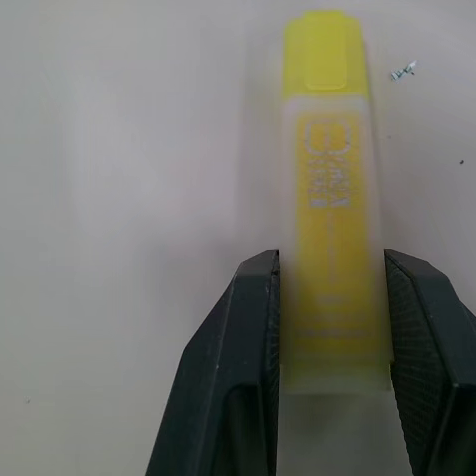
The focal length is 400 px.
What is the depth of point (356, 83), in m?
0.098
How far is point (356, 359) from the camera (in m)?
0.077
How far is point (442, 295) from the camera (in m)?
0.069
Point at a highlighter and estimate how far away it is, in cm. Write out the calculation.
Location: (331, 197)
Edges: (283, 202), (379, 202)
Span in the image = 379 − 283 = 96 px
True span ≈ 2.1 cm
Distance from the camera = focal length × true span / span in the image = 400 × 2.1 / 96 = 8.8 cm
